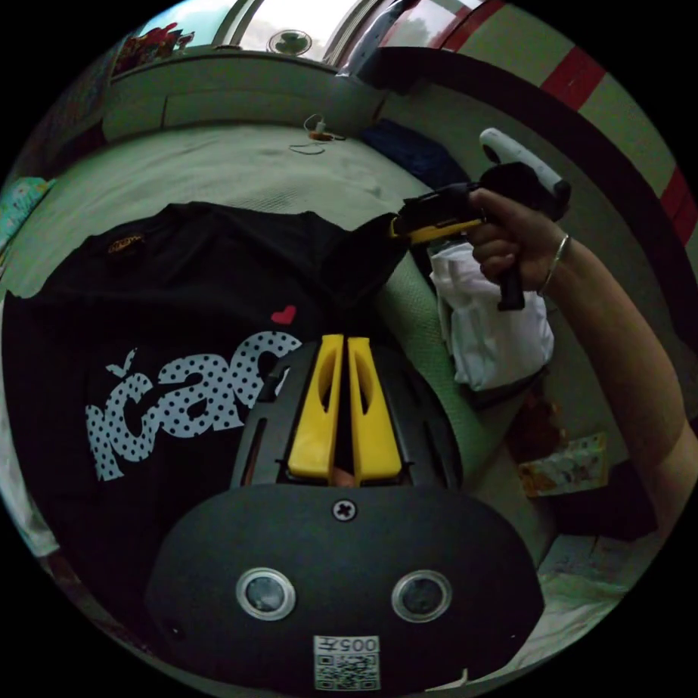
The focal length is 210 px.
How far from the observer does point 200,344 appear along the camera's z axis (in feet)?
0.740

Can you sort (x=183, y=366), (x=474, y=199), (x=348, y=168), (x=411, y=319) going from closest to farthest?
1. (x=474, y=199)
2. (x=183, y=366)
3. (x=411, y=319)
4. (x=348, y=168)

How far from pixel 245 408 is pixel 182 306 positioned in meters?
0.154

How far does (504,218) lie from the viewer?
162mm

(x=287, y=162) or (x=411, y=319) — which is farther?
(x=287, y=162)

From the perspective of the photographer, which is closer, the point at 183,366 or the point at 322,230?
the point at 183,366

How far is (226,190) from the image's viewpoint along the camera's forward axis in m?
0.374

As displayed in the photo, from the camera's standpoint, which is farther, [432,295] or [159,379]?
[432,295]

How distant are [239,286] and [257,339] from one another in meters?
0.093

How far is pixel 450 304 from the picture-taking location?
0.328 m

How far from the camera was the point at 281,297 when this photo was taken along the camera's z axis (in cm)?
30.0

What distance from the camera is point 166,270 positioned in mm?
238

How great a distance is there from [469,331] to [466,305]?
42 millimetres

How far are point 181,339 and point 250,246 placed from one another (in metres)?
0.197

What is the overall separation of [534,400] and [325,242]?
140.9cm

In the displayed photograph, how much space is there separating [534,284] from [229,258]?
0.424 metres

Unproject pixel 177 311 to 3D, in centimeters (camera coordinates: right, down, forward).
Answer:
(-21.6, -4.7, 21.3)

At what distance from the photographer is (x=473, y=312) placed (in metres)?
0.290

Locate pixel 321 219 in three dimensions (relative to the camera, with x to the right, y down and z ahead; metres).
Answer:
(-0.059, -0.271, 0.396)

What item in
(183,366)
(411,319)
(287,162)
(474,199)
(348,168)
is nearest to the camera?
(474,199)

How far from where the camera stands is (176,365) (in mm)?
205

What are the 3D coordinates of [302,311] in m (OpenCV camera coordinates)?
(-0.068, -0.055, 0.300)

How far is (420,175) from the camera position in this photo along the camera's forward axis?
3.422 ft
